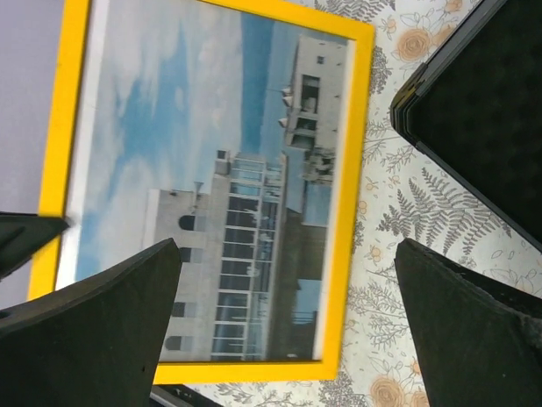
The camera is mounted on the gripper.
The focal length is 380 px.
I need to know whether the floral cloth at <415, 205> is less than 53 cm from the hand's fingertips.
yes
